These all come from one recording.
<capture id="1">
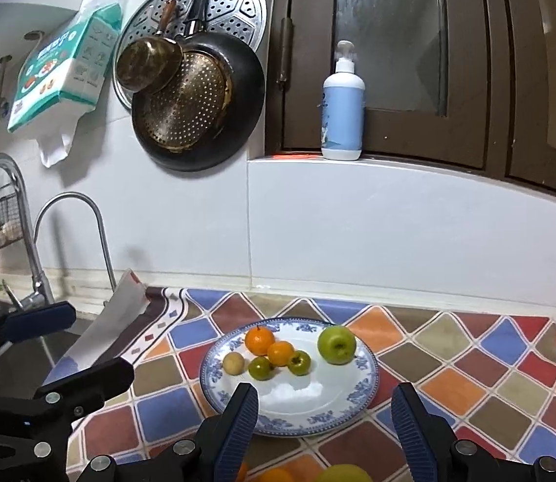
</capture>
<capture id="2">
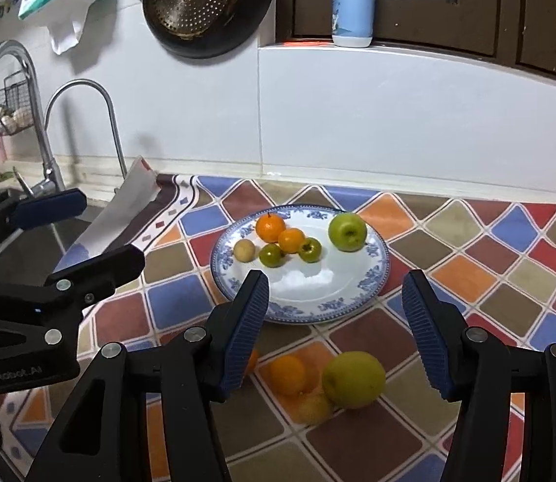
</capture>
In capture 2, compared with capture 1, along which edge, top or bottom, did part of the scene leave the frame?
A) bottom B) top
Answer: B
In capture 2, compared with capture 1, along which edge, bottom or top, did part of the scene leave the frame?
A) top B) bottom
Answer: A
